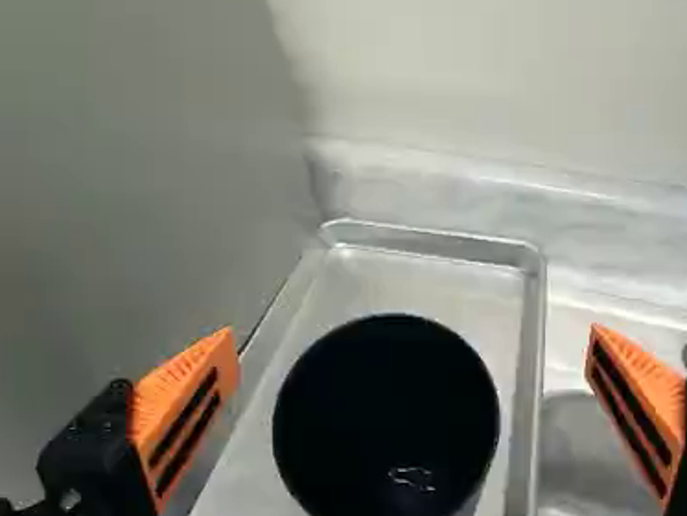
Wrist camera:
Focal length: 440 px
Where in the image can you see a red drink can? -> I can't spot any red drink can.
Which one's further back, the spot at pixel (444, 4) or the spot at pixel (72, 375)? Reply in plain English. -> The spot at pixel (444, 4) is deeper.
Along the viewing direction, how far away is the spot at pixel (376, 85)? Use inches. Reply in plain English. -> 15.8 inches.
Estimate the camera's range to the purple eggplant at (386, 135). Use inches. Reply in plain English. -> I can't tell, because I don't see any purple eggplant.
